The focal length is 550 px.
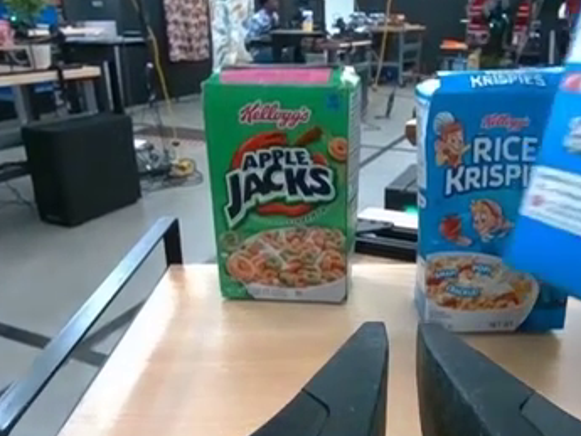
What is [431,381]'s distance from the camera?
0.085 metres

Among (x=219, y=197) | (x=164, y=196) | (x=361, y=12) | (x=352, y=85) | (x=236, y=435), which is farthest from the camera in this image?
(x=361, y=12)

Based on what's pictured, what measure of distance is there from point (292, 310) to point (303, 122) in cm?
10.4

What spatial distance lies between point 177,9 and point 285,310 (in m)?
5.616

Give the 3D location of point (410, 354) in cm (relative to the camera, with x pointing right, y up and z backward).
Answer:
(5.9, -6.7, -26.0)

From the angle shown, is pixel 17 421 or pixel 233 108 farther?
pixel 233 108

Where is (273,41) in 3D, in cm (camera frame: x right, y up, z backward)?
(-14.7, 173.0, -553.5)

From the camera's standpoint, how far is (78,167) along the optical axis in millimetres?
3367

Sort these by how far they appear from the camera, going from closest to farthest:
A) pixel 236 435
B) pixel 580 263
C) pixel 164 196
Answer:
pixel 580 263 < pixel 236 435 < pixel 164 196

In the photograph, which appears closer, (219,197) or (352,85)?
(352,85)

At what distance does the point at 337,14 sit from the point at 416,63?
2.927 ft

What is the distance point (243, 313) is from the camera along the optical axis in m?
0.305

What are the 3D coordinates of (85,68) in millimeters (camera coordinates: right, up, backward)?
(-1294, 949, -3722)

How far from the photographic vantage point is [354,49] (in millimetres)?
5432

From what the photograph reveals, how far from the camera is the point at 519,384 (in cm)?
7.3

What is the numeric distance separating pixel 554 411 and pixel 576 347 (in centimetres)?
22.5

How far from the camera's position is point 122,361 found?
0.265m

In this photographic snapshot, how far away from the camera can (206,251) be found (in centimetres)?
295.7

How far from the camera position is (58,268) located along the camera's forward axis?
2.785 meters

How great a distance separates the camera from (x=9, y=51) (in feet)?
11.591

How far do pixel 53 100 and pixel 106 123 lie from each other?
0.729 meters

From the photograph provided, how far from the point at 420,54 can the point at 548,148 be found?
5510mm

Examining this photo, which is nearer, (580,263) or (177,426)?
(580,263)
